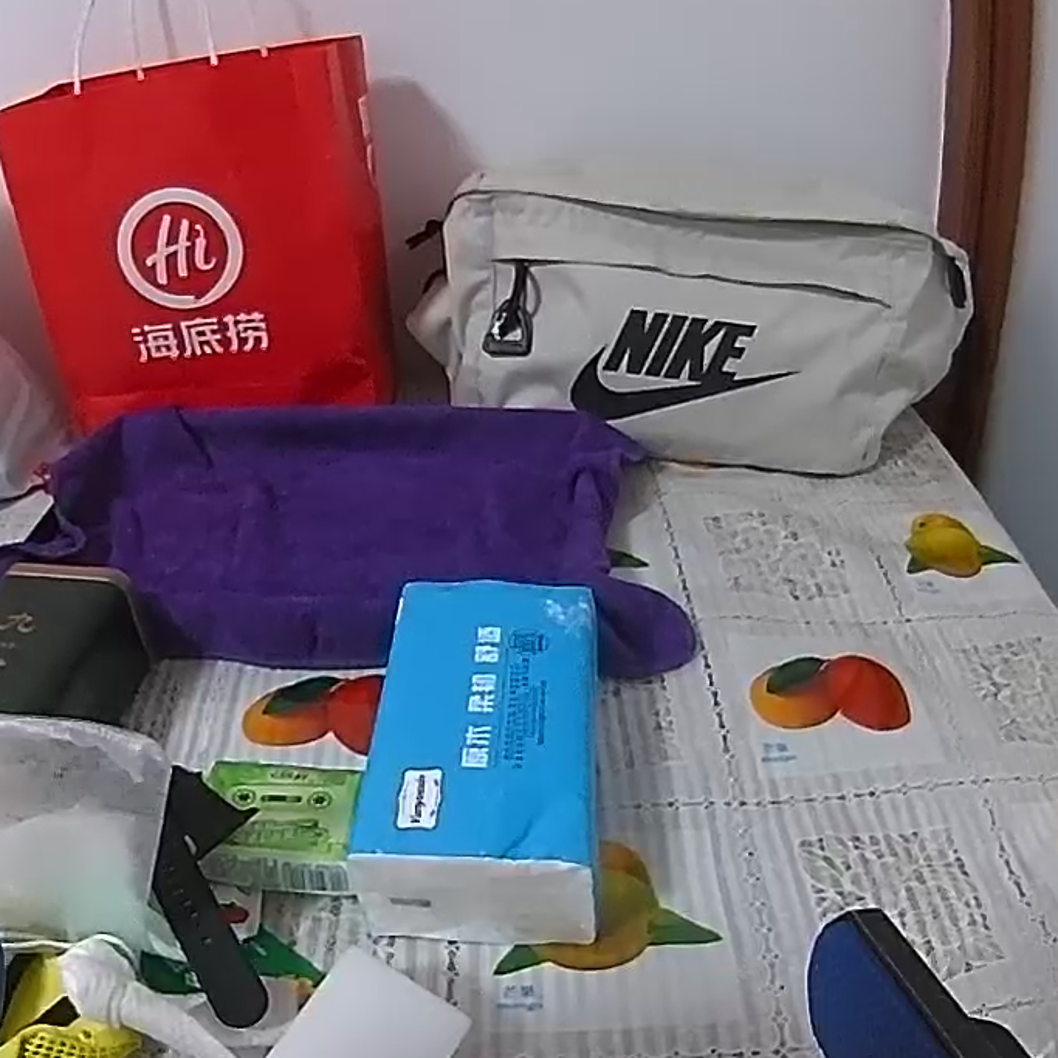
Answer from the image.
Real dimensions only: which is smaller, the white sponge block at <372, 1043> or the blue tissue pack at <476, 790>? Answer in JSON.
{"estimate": "white sponge block"}

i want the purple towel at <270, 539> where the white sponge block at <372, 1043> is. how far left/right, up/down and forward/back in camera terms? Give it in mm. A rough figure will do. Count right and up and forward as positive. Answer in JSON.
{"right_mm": 72, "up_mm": -192, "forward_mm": -284}

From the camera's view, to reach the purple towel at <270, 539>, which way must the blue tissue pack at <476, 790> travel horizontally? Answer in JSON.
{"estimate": "left"}

